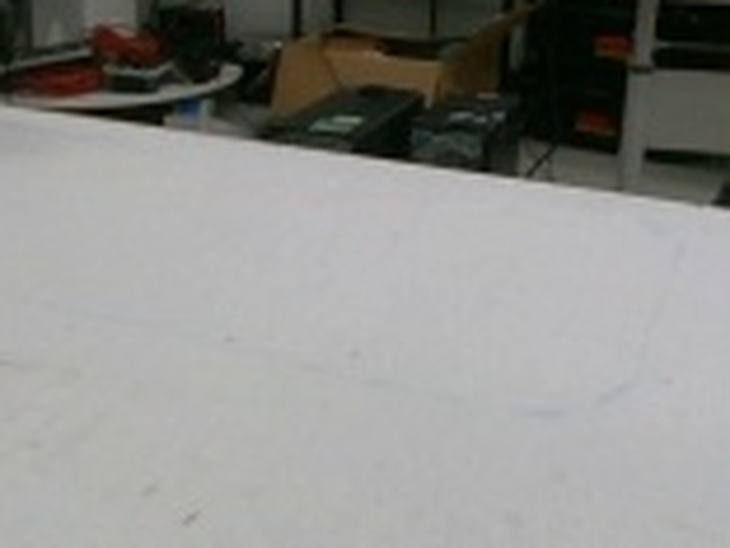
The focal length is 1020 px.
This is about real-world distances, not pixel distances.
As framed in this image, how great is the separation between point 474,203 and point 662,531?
22.2 centimetres

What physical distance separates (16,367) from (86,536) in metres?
0.082

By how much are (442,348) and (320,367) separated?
0.124ft

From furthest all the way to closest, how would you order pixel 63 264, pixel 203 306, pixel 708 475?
1. pixel 63 264
2. pixel 203 306
3. pixel 708 475

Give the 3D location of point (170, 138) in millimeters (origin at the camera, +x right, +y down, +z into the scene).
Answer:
(-100, -70, 515)

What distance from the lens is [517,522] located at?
228 millimetres

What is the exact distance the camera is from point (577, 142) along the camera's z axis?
286.5 cm

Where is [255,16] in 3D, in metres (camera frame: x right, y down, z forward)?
(-0.393, -0.918, 3.547)

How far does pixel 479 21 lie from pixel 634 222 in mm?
2937

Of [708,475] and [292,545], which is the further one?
[708,475]

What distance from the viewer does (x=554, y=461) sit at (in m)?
0.250

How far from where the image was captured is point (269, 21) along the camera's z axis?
353.3cm

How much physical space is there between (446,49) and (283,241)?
2.442 metres

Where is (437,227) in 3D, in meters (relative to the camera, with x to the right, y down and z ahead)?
(0.028, -0.019, 0.401)

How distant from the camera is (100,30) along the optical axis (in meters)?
2.984

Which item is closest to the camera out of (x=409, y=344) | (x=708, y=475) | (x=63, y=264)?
(x=708, y=475)

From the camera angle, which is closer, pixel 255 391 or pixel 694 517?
pixel 694 517

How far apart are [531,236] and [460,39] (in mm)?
2402

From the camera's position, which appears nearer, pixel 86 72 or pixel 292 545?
pixel 292 545

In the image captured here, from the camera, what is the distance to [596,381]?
28.9 centimetres

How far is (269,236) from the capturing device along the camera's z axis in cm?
38.5

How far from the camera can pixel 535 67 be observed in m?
2.860

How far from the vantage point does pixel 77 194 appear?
0.426 m
